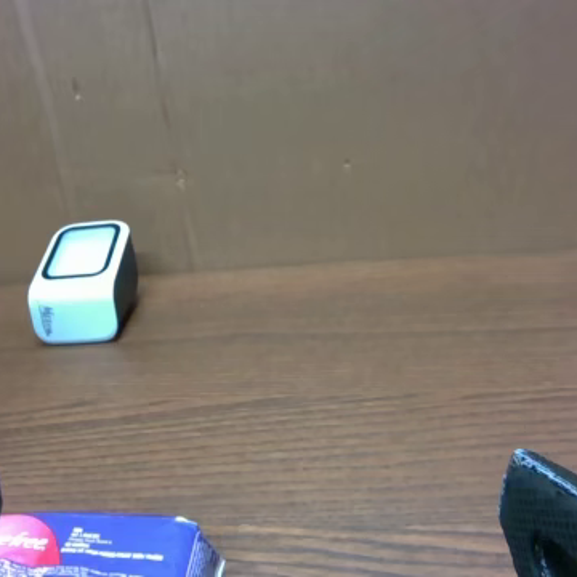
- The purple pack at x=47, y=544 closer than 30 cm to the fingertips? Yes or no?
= yes
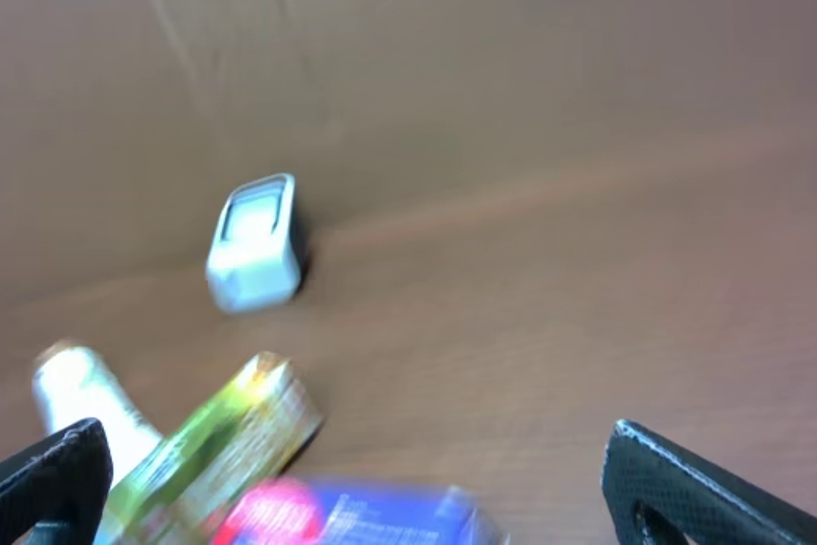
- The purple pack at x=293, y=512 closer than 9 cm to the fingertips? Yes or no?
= no
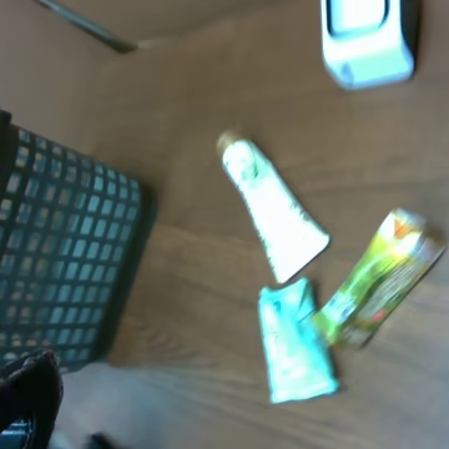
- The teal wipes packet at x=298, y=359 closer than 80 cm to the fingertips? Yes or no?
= yes
